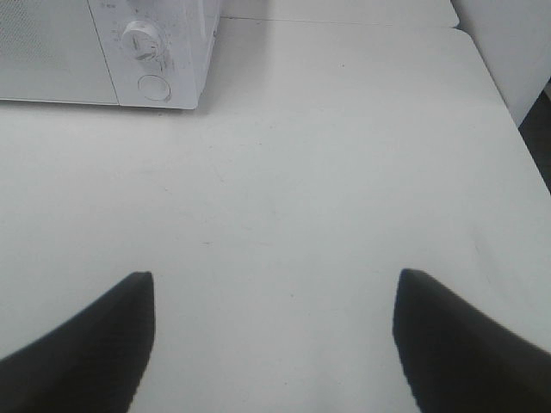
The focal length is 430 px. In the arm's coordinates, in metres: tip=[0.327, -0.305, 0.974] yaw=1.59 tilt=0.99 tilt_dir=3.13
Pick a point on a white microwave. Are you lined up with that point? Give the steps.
White microwave: at (98, 52)
Going straight down, the gripper lands: below the picture
Offset right in the picture ≈ -0.171 m
Offset up in the picture ≈ 0.346 m
Picture right, in the arm's axes = (cos(yaw), sin(yaw)) = (cos(1.59), sin(1.59)) = (-0.019, 1.000)
Picture up, in the arm's axes = (-sin(yaw), cos(yaw)) = (-1.000, -0.019)
Move = offset right × picture right + offset up × picture up = -0.171 × (-0.019, 1.000) + 0.346 × (-1.000, -0.019) = (-0.343, -0.178) m
New position = tip + move = (0.327, -0.305) + (-0.343, -0.178) = (-0.016, -0.483) m
Length of the move = √((-0.343)² + (-0.178)²) = 0.386 m
Lined up (within 0.02 m)? 0.386 ≥ 0.02, so no
